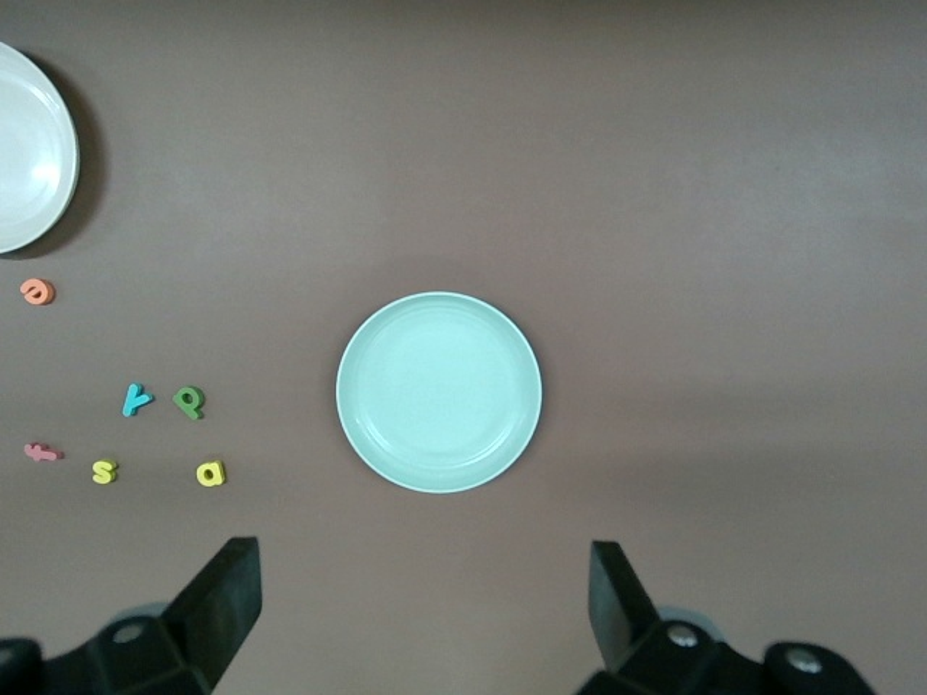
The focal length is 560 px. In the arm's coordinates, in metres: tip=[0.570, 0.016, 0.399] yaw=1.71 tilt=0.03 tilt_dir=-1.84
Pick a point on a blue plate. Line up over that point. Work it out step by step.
Blue plate: at (439, 375)
Going straight down, the gripper lands at: (463, 368)
Error right in the picture: about -0.024 m
Error up in the picture: about -0.007 m
Picture right, in the arm's axes = (cos(yaw), sin(yaw)) = (cos(1.71), sin(1.71)) = (-0.139, 0.990)
Picture up, in the arm's axes = (-sin(yaw), cos(yaw)) = (-0.990, -0.139)
Move = error right * picture right + error up * picture up = -0.024 * (-0.139, 0.990) + (-0.007) * (-0.990, -0.139) = (0.010, -0.023) m
Goal = tip + move = (0.570, 0.016) + (0.010, -0.023) = (0.580, -0.007) m
Length of the move = sqrt(0.010^2 + (-0.023)^2) = 0.025 m
Already lined up (within 0.02 m)? 0.025 >= 0.02, so no
